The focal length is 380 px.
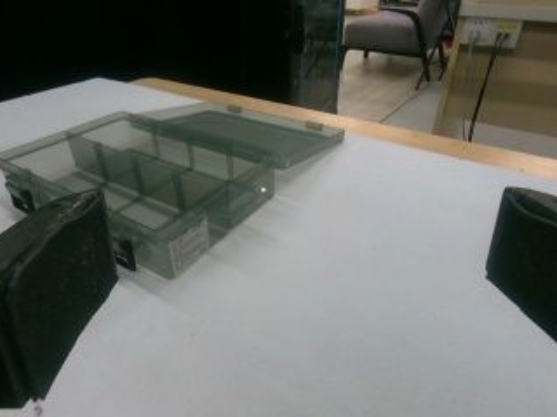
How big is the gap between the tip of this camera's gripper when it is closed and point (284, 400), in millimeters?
105

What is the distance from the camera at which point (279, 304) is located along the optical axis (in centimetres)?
22.5

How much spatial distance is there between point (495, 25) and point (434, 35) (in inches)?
74.46

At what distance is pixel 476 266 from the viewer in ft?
0.824

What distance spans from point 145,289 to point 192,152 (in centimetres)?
16.5

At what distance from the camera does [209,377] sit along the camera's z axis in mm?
186

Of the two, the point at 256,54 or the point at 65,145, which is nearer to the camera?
the point at 65,145

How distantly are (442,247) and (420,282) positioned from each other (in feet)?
0.145

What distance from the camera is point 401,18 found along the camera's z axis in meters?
2.667

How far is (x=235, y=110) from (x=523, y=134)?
1269 millimetres

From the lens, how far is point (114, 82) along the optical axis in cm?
66.2

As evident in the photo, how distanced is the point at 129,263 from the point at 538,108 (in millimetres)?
1484

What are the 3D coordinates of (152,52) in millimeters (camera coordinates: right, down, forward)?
(-363, -447, 1076)

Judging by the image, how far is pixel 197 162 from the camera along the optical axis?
364 mm

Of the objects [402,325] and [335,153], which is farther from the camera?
[335,153]

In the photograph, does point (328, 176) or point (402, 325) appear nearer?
point (402, 325)

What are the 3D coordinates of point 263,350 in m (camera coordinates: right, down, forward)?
(-0.008, 0.075, 0.199)

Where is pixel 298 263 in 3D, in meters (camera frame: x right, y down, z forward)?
(0.013, 0.037, 0.257)

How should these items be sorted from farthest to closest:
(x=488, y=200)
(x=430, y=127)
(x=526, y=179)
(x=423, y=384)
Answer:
(x=430, y=127), (x=526, y=179), (x=488, y=200), (x=423, y=384)

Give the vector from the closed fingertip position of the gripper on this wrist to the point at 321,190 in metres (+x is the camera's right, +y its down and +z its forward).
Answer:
(0.031, -0.023, 0.226)

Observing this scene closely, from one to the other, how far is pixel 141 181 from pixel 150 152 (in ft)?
0.294

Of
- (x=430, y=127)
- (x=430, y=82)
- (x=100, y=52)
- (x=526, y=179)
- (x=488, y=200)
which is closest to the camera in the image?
(x=488, y=200)

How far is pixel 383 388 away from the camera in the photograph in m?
0.180

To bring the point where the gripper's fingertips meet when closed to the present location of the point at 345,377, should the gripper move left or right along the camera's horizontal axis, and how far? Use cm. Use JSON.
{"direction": "right", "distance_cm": 2.6}

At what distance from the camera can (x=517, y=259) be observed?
2.86 inches

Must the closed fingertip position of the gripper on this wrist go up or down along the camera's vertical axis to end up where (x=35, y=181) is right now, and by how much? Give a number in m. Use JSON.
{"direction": "up", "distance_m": 0.026}

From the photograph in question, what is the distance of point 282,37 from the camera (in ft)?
5.127
